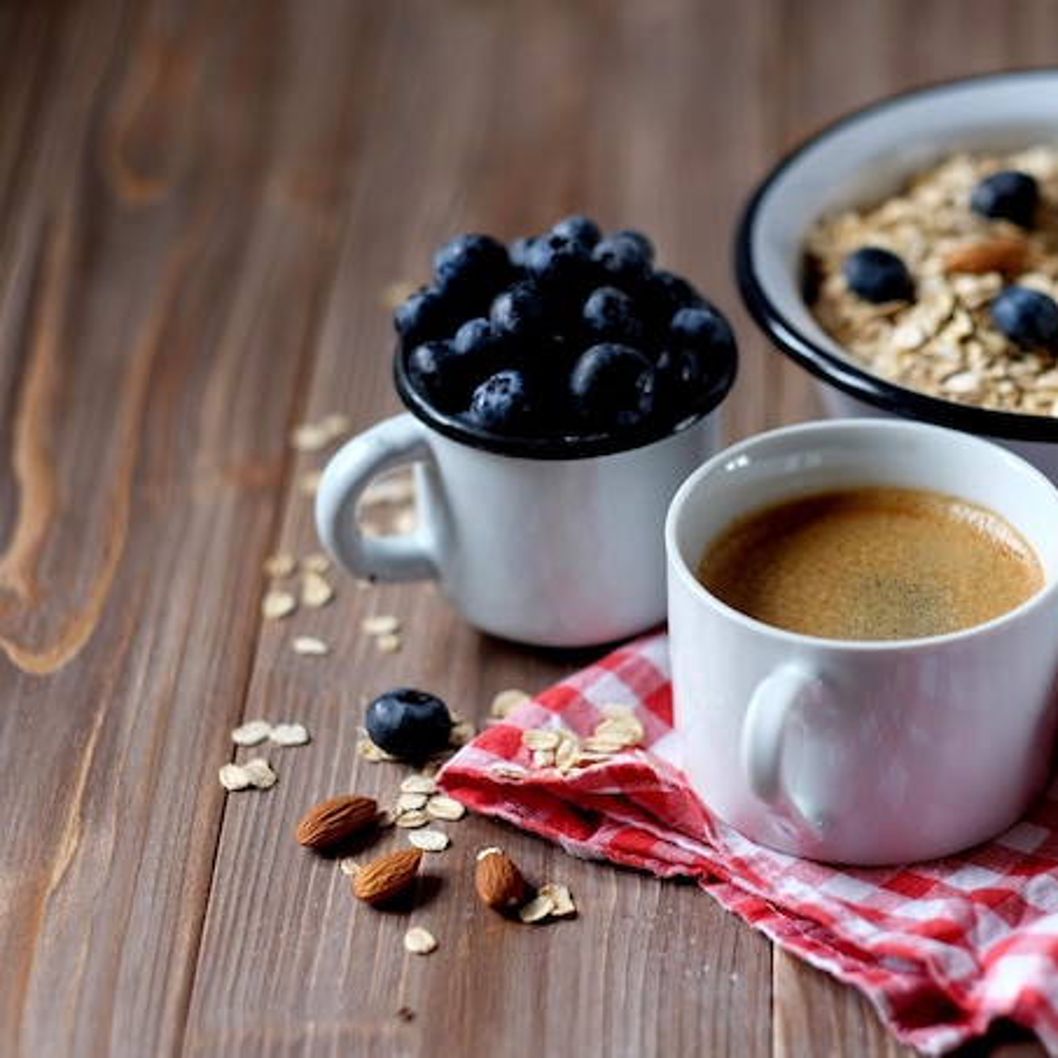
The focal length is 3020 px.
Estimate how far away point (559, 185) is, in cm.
90.5
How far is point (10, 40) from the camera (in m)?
0.966
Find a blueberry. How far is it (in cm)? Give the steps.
Pixel: (409, 725)
Opposite edges: (367, 713), (449, 734)
Size in the image = √((449 − 367)² + (734 − 713)²) = 85 px
Physical size ≈ 1.9 cm
Distance = focal length × physical size ÷ size in the image = 3020 × 1.9 ÷ 85 = 67.5 cm
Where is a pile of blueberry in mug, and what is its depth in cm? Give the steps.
Pixel: (561, 337)
Opposite edges: (395, 325), (734, 346)
Size in the image = √((734 − 395)² + (346 − 325)²) = 340 px
Physical size ≈ 7.7 cm
Distance = focal length × physical size ÷ size in the image = 3020 × 7.7 ÷ 340 = 68.4 cm
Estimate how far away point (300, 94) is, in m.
0.951
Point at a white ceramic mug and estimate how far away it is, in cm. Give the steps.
Pixel: (867, 699)
Opposite edges: (862, 419), (872, 862)
Size in the image = √((872 − 862)² + (862 − 419)²) = 443 px
Physical size ≈ 9.3 cm
Distance = focal length × physical size ÷ size in the image = 3020 × 9.3 ÷ 443 = 63.4 cm
